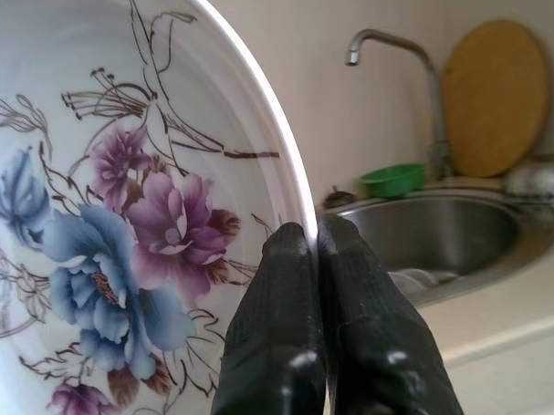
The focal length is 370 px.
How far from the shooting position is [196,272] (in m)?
0.128

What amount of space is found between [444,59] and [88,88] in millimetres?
897

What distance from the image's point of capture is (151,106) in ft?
0.414

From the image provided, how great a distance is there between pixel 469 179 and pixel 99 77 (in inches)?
30.19

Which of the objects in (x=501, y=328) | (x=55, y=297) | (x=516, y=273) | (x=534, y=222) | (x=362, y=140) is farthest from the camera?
(x=362, y=140)

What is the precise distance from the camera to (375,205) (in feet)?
2.518

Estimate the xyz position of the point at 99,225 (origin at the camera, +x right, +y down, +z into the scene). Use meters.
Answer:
(-0.068, 0.007, 0.141)

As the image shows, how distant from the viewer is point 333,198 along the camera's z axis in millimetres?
833

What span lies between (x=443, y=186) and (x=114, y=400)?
73.5 cm

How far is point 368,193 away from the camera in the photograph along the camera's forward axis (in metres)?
0.816

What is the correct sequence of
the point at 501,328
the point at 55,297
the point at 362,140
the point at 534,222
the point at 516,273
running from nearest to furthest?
the point at 55,297 → the point at 501,328 → the point at 516,273 → the point at 534,222 → the point at 362,140

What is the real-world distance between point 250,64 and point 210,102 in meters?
0.029

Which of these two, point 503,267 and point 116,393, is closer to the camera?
point 116,393

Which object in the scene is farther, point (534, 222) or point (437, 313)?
point (534, 222)

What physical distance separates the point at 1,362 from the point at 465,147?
82.3 cm

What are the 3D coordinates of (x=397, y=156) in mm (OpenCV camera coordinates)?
(284, -121, 869)

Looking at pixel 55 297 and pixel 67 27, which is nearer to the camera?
pixel 67 27

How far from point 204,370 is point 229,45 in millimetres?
106

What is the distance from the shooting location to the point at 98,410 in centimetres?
15.0

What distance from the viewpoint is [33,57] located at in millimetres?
134

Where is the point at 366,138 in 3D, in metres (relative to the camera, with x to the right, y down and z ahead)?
(0.208, -0.161, 0.856)

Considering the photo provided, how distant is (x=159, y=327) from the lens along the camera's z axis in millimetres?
136

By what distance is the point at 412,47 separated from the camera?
74.6 cm
